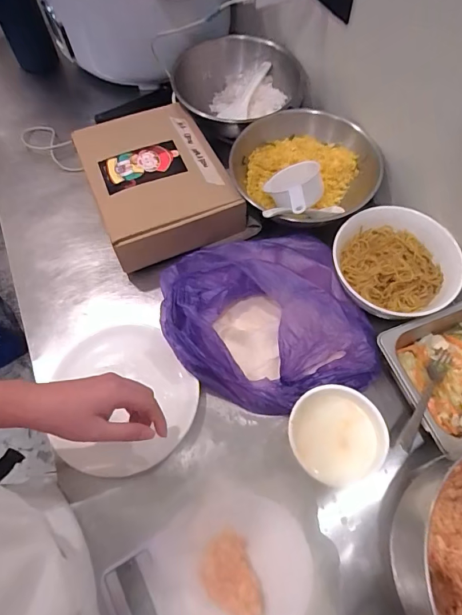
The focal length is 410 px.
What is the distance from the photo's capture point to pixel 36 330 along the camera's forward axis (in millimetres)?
601

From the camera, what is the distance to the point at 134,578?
1.504 feet

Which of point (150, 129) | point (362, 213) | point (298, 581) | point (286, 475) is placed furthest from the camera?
point (150, 129)

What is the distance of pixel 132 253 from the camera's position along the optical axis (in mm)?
592

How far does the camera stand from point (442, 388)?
1.744ft

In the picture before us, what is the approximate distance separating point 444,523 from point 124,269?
50.5 cm

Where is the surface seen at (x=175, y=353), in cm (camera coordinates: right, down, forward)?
(-7.3, 6.1, 53.9)

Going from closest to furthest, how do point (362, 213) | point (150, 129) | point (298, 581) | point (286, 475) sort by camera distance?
1. point (298, 581)
2. point (286, 475)
3. point (362, 213)
4. point (150, 129)

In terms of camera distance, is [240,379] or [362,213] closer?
[240,379]

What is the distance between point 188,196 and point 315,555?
1.605 ft

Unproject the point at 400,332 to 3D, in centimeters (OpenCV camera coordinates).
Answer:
(21.7, 3.1, 52.1)

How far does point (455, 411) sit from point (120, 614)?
0.458m

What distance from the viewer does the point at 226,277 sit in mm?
572

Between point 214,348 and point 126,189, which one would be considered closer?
point 214,348

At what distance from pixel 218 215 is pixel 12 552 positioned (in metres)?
0.456

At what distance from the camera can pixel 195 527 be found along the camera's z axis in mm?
463

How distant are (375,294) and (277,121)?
336 millimetres

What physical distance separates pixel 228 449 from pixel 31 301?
0.368 metres

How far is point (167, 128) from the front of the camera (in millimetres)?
664

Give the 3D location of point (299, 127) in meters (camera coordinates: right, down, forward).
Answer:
(0.114, -0.302, 0.667)

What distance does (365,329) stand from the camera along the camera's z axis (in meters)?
0.538

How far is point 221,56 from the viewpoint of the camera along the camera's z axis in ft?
2.472
